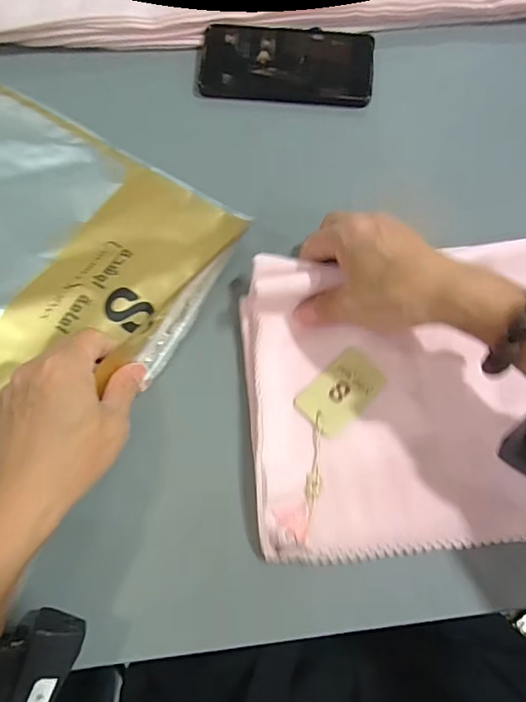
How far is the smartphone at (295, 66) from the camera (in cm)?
46.0
